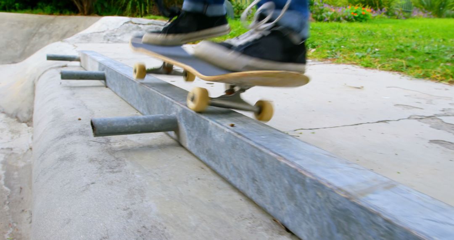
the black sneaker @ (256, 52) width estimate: 9 cm.
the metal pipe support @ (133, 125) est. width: 4 cm.
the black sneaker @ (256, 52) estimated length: 26 cm.
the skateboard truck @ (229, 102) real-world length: 22 cm.
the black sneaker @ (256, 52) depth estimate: 134 cm.
